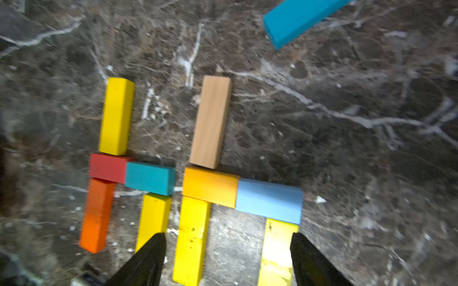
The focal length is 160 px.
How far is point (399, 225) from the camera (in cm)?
13.8
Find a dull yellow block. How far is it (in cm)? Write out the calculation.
Pixel: (156, 203)
Edges: (139, 221), (167, 226)
Apparent size = √((167 - 139)² + (226 - 221)²) = 28 px
Real size ≈ 3.2 cm
Distance = focal length × real size / apparent size = 160 × 3.2 / 28 = 18.3 cm
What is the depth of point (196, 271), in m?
0.173
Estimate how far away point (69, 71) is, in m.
0.246
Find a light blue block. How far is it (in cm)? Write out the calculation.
Pixel: (272, 201)
Edges: (236, 195), (301, 206)
Apparent size = √((301 - 236)² + (206 - 195)²) = 66 px
Real size ≈ 6.0 cm
Distance = focal length × real size / apparent size = 160 × 6.0 / 66 = 14.5 cm
